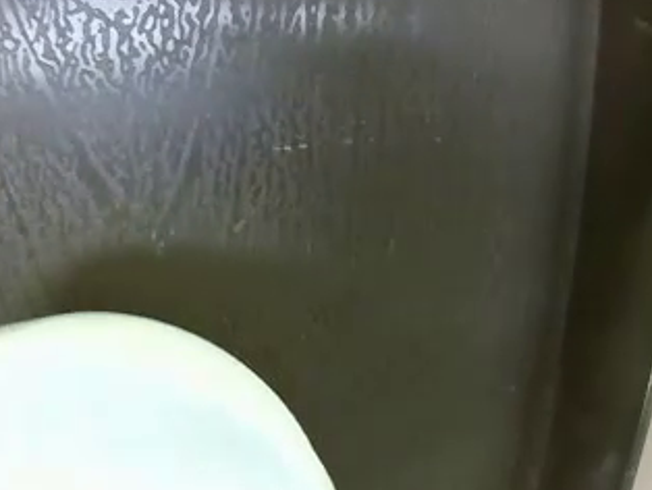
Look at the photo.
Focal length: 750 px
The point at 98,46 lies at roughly 6.6 inches from the camera.
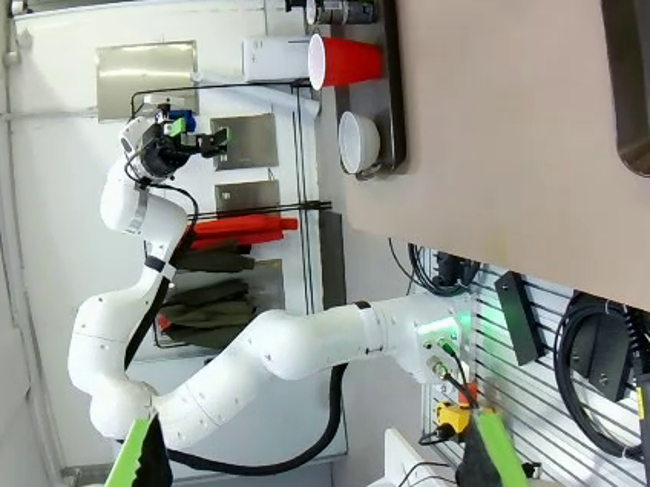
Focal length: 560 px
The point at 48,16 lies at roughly 159.2 inches from the camera.
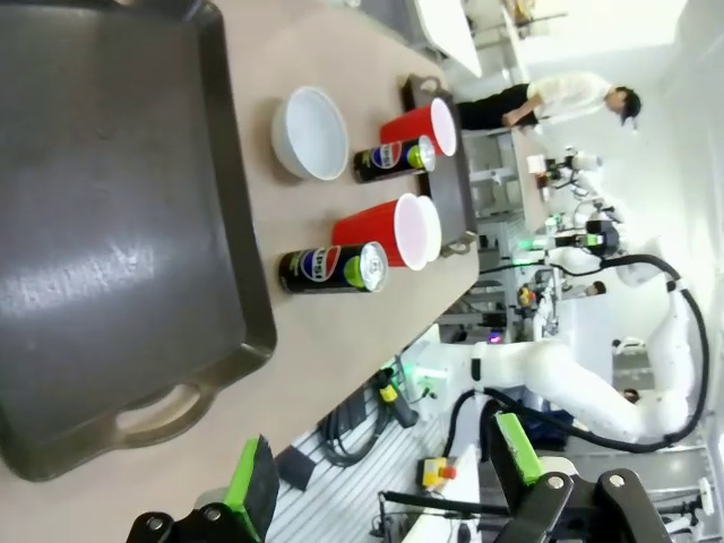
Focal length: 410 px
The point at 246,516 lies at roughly 3.8 inches from the camera.
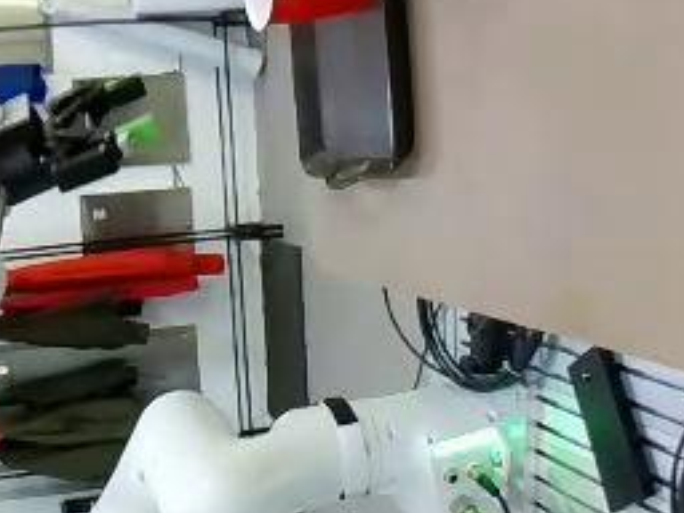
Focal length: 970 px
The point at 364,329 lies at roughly 145.5 inches from the camera.
